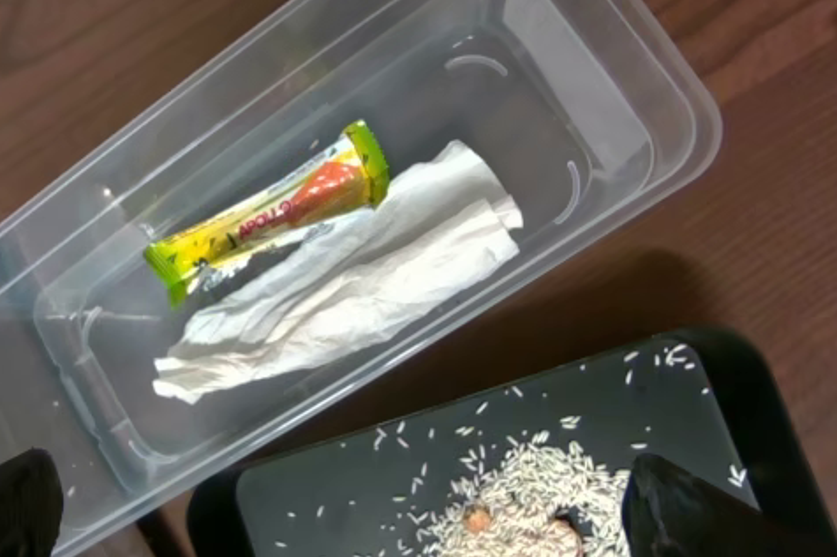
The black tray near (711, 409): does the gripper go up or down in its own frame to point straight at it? Down
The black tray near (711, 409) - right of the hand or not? Yes
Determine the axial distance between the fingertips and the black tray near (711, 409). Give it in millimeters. ~150 mm
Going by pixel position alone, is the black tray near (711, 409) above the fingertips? Yes
